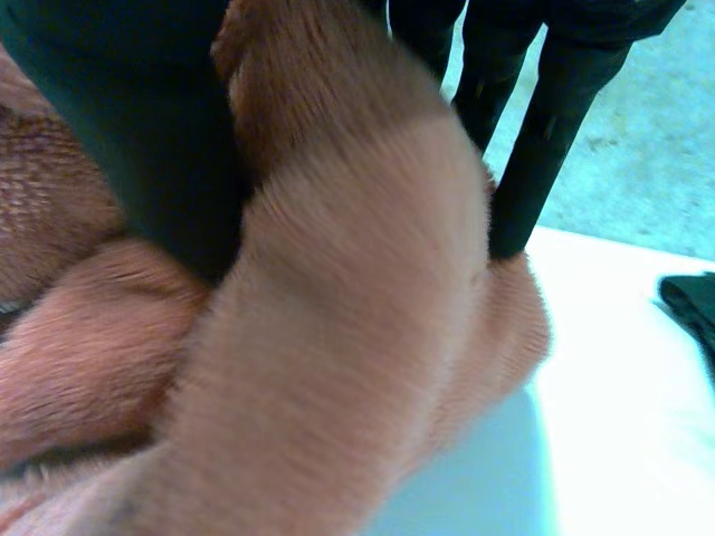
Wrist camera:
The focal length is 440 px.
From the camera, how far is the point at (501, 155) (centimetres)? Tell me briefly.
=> In camera coordinates, the point at (501, 155) has a depth of 54.1 centimetres.
